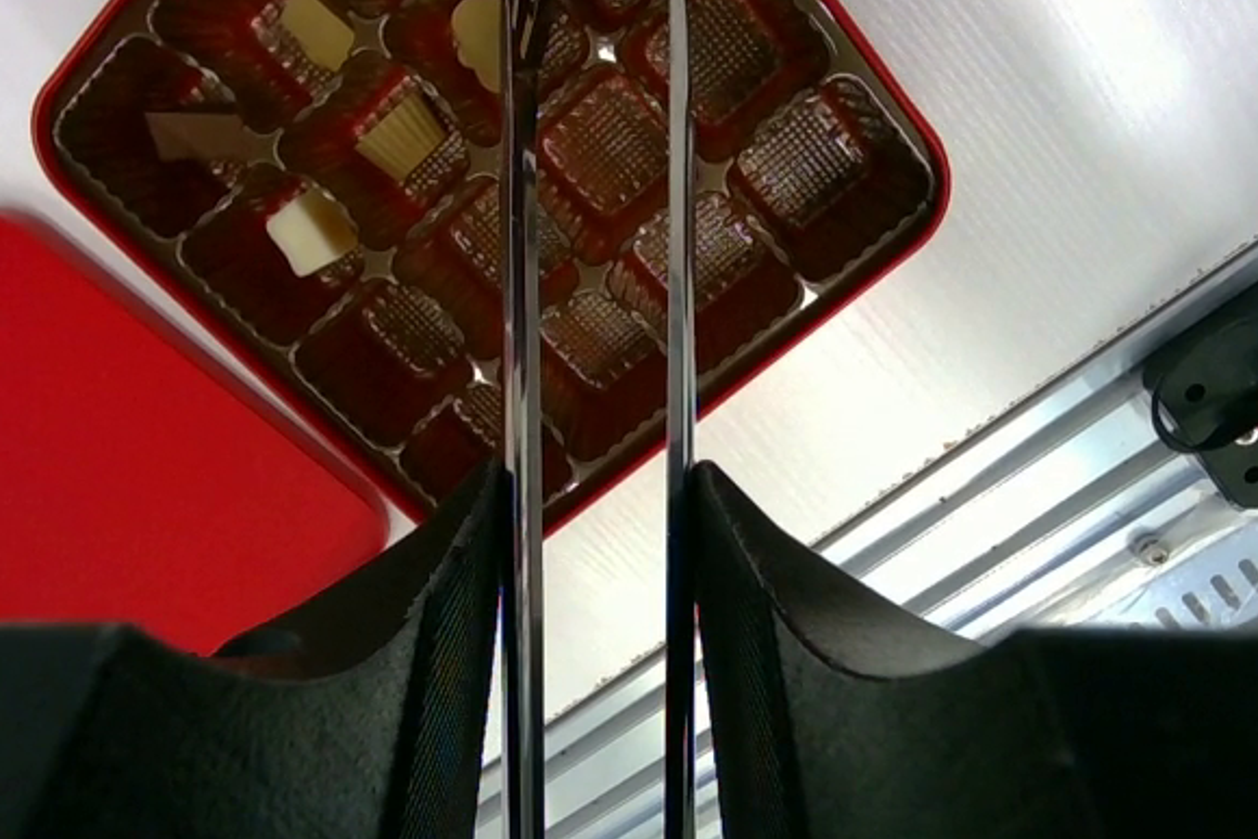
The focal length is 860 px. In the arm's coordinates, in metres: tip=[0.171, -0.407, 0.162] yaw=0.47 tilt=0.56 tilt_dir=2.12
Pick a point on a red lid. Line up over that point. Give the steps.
Red lid: at (109, 482)
Spot straight below the gripper: (620, 315)
Gap right in the picture: about -0.198 m
Gap up in the picture: about -0.074 m
Picture right, in the arm's axes = (cos(yaw), sin(yaw)) = (cos(0.47), sin(0.47)) = (0.892, 0.453)
Picture up, in the arm's axes = (-sin(yaw), cos(yaw)) = (-0.453, 0.892)
Move = gap right * picture right + gap up * picture up = -0.198 * (0.892, 0.453) + (-0.074) * (-0.453, 0.892) = (-0.143, -0.156) m
New position = tip + move = (0.171, -0.407) + (-0.143, -0.156) = (0.028, -0.563) m
Length of the move = sqrt((-0.143)^2 + (-0.156)^2) = 0.212 m
Lined up before the move (within 0.02 m)? 0.212 >= 0.02, so no
